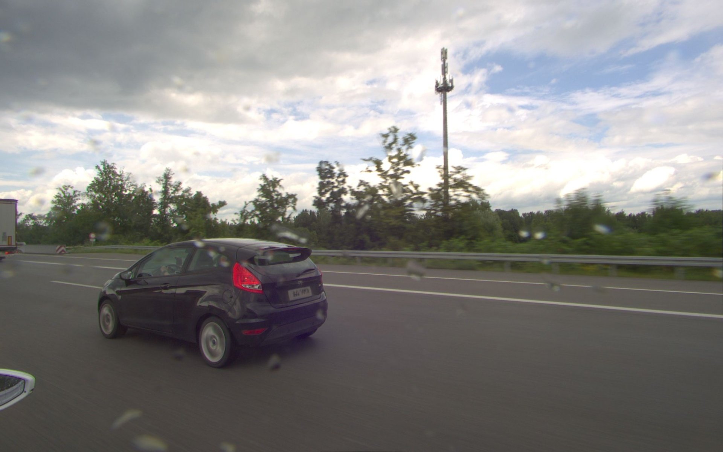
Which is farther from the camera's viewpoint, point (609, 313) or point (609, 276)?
point (609, 276)

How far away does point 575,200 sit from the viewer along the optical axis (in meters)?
20.4

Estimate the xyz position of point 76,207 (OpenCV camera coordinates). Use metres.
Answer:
(-54.51, -4.66, 70.59)

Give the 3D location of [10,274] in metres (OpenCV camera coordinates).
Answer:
(-14.72, 1.67, 15.49)

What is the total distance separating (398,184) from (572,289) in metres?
18.8

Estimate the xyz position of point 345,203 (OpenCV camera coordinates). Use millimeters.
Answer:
(-1396, -2395, 31485)

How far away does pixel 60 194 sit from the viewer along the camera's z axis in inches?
2700

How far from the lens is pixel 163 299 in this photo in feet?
15.6

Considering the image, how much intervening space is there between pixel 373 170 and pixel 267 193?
12.8m

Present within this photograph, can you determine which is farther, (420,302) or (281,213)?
(281,213)

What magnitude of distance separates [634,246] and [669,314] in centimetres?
1164

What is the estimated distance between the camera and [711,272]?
1521 cm

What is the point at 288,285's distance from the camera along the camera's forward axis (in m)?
3.60

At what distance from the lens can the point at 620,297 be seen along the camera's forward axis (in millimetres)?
9259

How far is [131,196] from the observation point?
62389 millimetres

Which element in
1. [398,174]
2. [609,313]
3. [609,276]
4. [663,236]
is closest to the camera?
[609,313]

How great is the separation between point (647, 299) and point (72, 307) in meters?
13.2

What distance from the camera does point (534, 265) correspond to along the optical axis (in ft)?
56.0

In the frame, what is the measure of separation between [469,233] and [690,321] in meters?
21.2

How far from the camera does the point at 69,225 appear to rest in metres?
60.9

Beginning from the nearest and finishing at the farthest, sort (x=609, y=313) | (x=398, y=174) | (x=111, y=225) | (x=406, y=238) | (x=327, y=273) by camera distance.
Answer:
1. (x=327, y=273)
2. (x=609, y=313)
3. (x=406, y=238)
4. (x=398, y=174)
5. (x=111, y=225)

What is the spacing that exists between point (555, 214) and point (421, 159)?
1046 cm

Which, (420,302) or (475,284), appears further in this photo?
(475,284)
